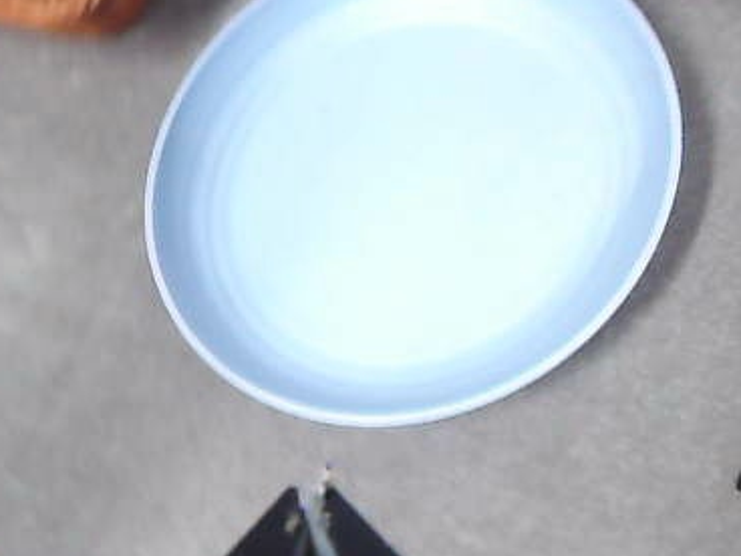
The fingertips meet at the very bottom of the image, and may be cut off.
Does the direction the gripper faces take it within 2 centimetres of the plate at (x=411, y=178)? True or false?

false

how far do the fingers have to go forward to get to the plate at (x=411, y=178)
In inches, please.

9.8 inches

